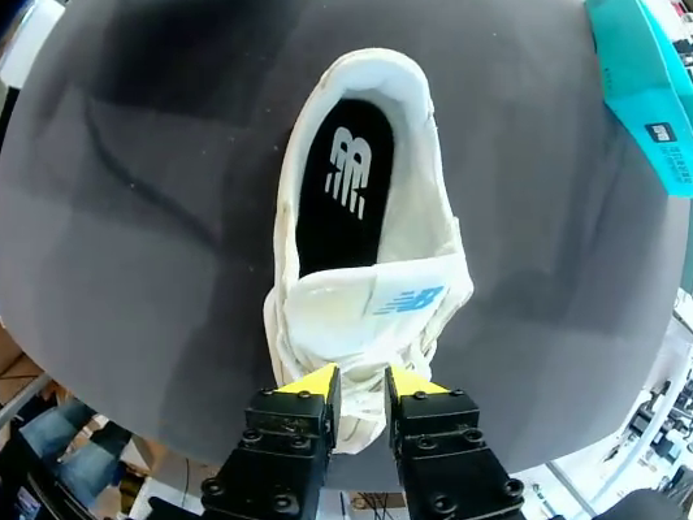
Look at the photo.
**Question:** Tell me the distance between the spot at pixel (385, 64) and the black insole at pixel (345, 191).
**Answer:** 9.6 centimeters

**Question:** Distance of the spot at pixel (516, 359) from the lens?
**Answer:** 26.2 centimeters

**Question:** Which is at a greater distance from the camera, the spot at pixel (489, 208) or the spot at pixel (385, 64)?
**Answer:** the spot at pixel (489, 208)

